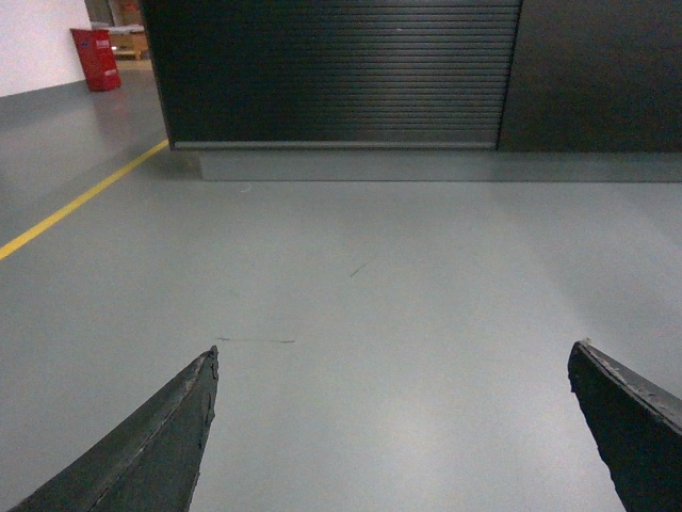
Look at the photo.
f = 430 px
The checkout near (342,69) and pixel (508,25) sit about 59 centimeters from each other.
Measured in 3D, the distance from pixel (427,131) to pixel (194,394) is 167 centimeters.
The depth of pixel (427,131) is 163 centimeters.
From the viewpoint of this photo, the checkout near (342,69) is 154 centimeters away.
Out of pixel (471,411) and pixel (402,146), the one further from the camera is pixel (402,146).
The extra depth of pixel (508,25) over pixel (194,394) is 136 centimeters.
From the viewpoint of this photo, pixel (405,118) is 161 centimeters away.
